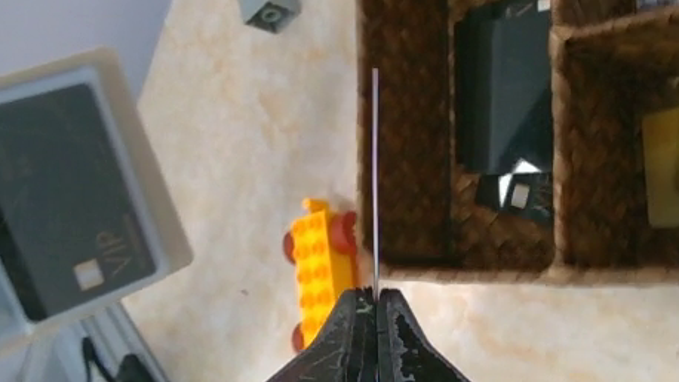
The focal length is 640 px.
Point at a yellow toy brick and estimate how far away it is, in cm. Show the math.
Position in the image: (319, 243)
Edge pixels: (297, 274), (357, 272)
Span in pixels = sqrt((357 - 297)^2 + (274 - 272)^2) = 60 px
Actual span: about 3.8 cm
Depth = focal length * actual span / span in pixels = 640 * 3.8 / 60 = 40.5 cm
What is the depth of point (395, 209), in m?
0.330
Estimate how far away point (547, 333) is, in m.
0.333
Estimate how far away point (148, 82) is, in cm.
63.5
